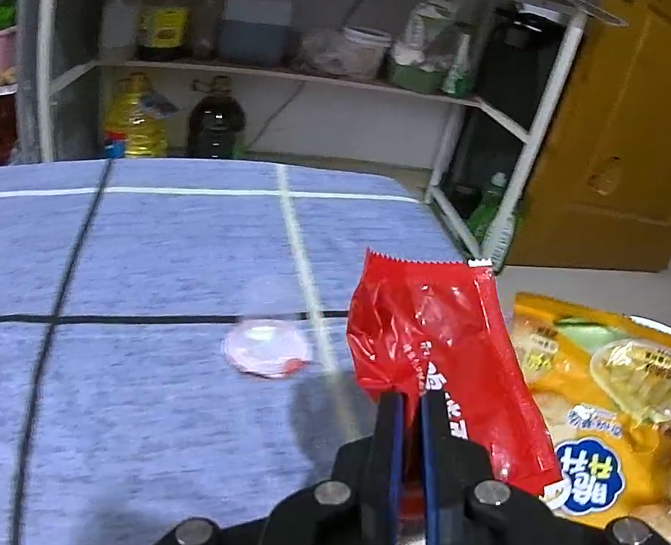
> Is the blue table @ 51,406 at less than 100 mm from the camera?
Nope.
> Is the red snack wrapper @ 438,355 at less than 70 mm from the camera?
Nope.
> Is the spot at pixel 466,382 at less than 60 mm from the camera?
Nope.
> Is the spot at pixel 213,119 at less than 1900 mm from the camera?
Yep.
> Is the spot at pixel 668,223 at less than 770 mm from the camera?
Nope.
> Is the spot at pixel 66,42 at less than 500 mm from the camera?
Nope.
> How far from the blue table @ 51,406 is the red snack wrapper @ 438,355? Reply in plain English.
The distance of the red snack wrapper @ 438,355 from the blue table @ 51,406 is about 191 mm.
